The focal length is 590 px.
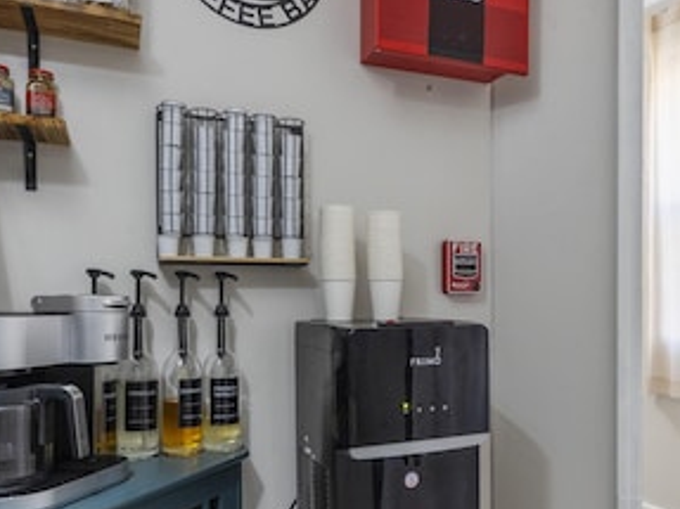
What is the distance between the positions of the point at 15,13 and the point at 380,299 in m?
1.02

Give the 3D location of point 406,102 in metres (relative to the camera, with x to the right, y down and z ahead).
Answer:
(0.21, -0.43, 1.75)

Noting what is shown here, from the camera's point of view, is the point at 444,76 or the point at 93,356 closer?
the point at 93,356

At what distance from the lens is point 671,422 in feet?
8.95

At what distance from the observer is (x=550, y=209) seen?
1.74 meters

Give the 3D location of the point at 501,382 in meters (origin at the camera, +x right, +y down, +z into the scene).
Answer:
(0.51, 0.40, 1.76)

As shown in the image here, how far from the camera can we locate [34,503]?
3.15ft

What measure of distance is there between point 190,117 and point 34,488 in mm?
875

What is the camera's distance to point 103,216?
4.76ft

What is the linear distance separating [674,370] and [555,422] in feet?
4.55

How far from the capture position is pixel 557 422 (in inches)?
66.3

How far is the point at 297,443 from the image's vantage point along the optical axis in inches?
60.3

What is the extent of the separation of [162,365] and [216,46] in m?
0.82

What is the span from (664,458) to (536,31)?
2229 millimetres

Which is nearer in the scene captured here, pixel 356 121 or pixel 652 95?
pixel 356 121

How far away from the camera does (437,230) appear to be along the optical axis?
5.74ft

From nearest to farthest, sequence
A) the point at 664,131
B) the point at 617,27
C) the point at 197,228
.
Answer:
the point at 197,228, the point at 617,27, the point at 664,131

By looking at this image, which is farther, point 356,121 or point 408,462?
point 356,121

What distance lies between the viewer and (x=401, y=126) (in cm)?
174

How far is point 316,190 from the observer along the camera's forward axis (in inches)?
64.4

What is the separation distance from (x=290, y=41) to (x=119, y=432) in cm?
108

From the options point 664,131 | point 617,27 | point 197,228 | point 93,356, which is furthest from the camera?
point 664,131

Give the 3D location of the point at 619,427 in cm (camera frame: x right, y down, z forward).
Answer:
(82, 50, 160)
